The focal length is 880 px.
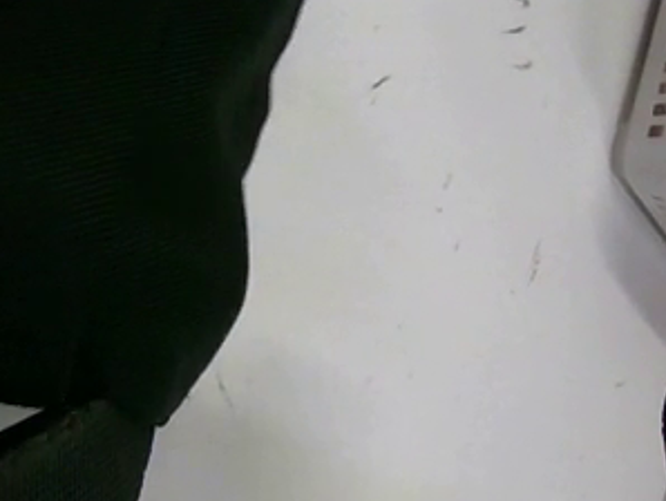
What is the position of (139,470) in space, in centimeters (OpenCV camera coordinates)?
(-3.2, 3.7, 14.9)

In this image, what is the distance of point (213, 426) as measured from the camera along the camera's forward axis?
22.0 cm

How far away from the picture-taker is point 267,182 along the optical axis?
22.6cm

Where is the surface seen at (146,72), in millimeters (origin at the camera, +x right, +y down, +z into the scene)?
(-32, -31, 159)

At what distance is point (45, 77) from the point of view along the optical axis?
0.142 metres

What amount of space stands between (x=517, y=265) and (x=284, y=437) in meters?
0.130

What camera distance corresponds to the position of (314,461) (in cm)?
25.0

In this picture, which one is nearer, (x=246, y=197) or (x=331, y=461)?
(x=246, y=197)

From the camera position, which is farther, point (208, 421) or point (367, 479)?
point (367, 479)

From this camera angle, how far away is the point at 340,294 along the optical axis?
0.252 m

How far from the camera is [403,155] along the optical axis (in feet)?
0.879

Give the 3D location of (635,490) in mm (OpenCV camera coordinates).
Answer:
(163, 130, 453)

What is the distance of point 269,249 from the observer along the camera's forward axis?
0.229 m

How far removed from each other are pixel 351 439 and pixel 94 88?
0.147 metres

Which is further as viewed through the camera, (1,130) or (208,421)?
(208,421)

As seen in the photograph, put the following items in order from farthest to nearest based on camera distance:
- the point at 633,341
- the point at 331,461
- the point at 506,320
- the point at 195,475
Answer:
the point at 633,341
the point at 506,320
the point at 331,461
the point at 195,475

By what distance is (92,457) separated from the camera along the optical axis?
0.422ft

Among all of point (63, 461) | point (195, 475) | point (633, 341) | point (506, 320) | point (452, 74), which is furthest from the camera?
point (633, 341)

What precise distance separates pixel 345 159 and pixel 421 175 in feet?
0.119

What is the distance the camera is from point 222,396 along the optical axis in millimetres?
222

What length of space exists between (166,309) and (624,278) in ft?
0.975

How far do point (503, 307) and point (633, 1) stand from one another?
0.534 feet

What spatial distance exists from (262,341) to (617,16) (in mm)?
238
